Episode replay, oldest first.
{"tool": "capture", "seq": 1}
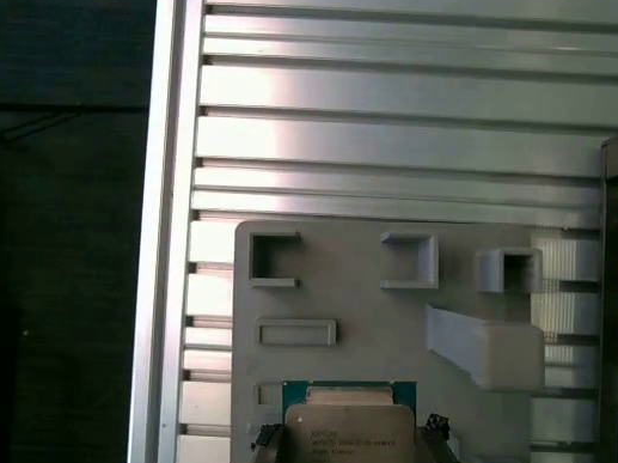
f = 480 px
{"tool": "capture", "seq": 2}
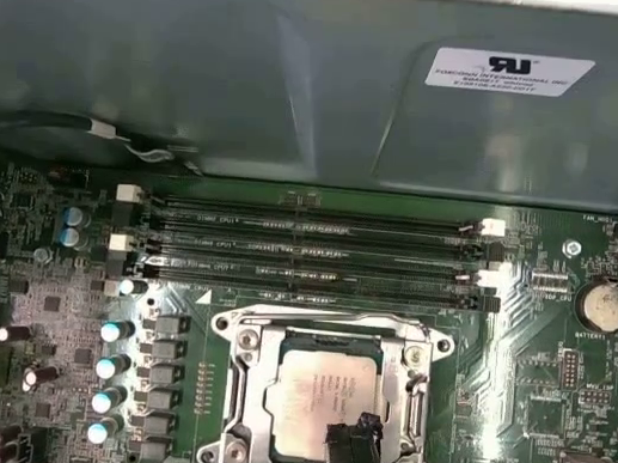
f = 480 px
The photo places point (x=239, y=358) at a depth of 20 centimetres.
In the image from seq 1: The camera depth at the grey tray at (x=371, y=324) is 34 centimetres.
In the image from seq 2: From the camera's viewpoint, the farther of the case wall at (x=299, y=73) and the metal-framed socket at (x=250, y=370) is the metal-framed socket.
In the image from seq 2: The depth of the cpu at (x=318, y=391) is 19 centimetres.
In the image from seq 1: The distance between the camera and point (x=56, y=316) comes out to 117 centimetres.
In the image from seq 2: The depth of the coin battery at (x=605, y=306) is 19 centimetres.
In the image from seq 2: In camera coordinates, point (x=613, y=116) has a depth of 12 centimetres.
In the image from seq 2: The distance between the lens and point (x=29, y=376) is 19 centimetres.
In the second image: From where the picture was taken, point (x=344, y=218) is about 21 centimetres away.
